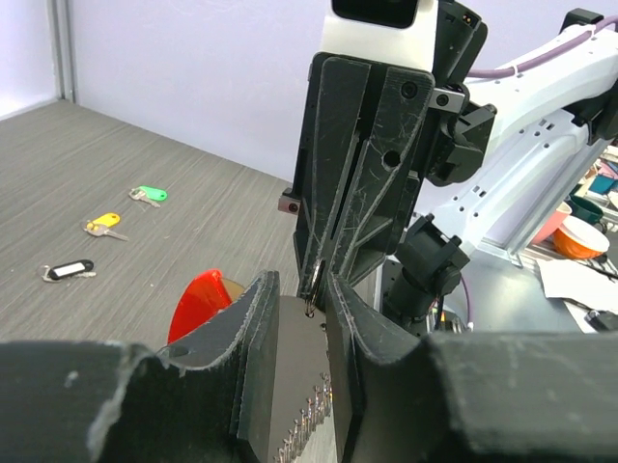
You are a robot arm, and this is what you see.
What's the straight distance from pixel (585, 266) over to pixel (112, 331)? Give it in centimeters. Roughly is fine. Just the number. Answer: 89
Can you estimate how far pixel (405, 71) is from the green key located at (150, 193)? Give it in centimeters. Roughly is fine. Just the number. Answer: 53
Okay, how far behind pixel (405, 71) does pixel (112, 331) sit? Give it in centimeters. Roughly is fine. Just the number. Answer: 24
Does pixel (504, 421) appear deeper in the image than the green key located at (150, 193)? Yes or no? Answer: No.
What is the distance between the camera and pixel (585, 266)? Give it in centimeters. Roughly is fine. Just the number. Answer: 79
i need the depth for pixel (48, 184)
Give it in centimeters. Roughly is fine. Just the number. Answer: 56
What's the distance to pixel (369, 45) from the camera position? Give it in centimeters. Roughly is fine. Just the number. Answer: 18
